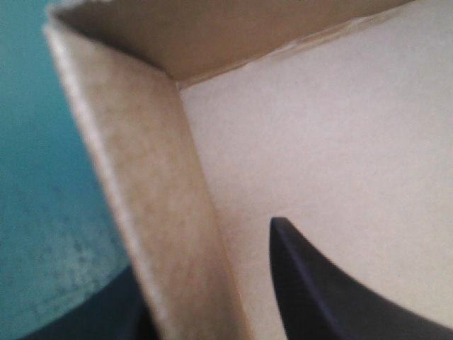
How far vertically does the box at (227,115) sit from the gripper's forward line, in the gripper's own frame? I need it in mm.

up 31 mm

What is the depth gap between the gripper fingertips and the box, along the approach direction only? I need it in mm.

around 56 mm

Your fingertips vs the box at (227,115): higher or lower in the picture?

lower

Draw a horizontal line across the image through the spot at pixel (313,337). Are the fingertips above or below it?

above

